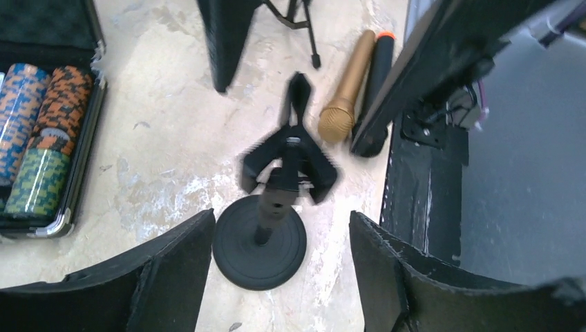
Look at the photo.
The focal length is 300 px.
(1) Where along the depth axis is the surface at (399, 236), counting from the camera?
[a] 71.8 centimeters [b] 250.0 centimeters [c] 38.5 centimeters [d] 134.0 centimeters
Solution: c
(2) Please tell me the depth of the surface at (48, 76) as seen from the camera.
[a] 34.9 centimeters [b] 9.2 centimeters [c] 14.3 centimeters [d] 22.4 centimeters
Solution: a
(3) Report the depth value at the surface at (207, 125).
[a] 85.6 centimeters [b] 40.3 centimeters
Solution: b
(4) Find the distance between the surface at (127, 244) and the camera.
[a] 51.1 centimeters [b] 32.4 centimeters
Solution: b
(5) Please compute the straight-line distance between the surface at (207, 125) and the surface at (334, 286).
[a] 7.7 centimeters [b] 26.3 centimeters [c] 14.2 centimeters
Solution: b
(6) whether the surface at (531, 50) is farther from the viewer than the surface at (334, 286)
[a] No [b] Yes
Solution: b
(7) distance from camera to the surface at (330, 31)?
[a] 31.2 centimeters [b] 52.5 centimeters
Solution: b
